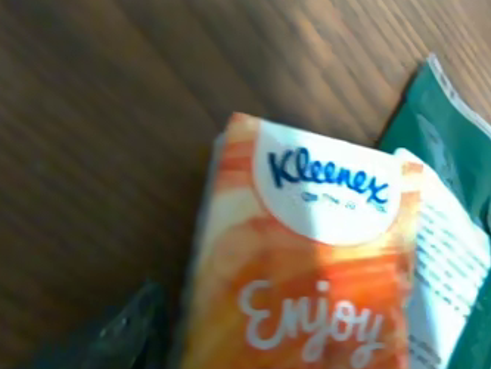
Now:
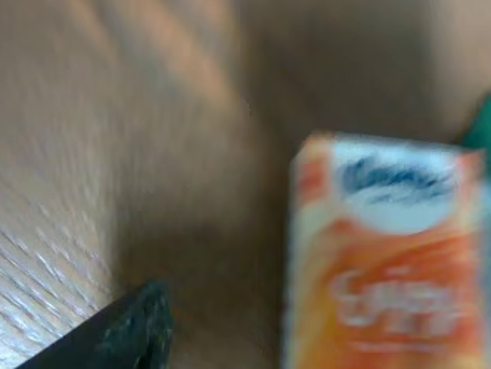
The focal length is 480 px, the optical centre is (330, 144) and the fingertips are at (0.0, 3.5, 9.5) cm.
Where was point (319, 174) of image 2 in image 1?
[243, 159]
